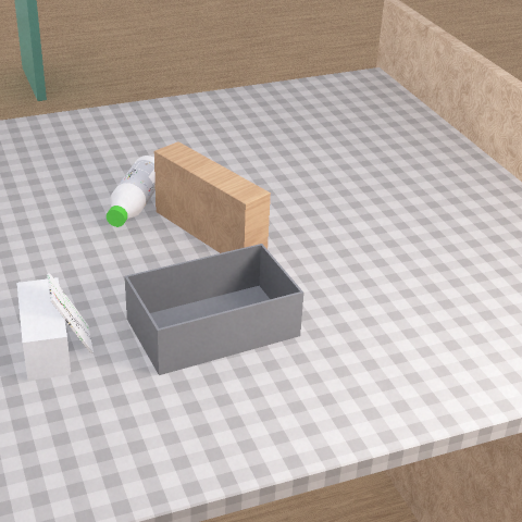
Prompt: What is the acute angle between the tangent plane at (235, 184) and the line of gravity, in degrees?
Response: 90°

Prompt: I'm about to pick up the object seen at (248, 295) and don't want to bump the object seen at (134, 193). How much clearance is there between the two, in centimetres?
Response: 19.4 centimeters

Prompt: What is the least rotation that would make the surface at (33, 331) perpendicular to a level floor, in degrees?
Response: 90°

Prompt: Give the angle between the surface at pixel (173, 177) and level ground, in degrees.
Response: 90°

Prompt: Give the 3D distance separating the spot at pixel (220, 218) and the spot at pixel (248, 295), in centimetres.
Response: 12.6 centimeters

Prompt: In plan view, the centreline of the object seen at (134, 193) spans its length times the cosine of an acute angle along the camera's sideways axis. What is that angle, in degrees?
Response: 76°

